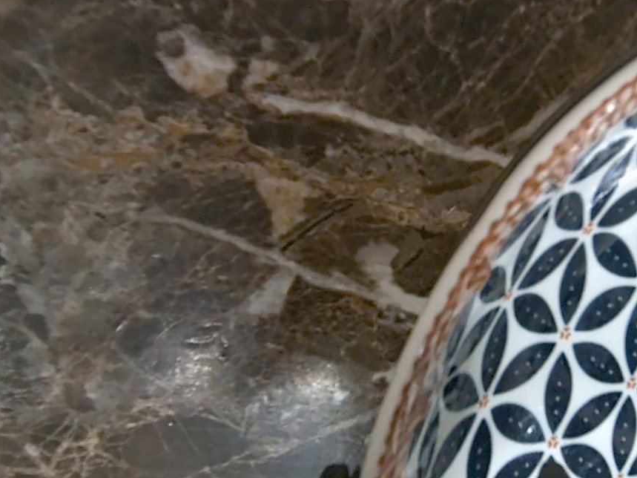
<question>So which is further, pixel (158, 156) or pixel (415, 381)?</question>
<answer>Pixel (158, 156).</answer>
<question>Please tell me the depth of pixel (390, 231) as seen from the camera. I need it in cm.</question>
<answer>~14 centimetres.</answer>
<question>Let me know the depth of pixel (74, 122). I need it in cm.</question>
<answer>~13 centimetres.</answer>
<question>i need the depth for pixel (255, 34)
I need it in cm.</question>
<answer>~13 centimetres.</answer>
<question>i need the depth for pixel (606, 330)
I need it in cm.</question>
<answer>~13 centimetres.</answer>
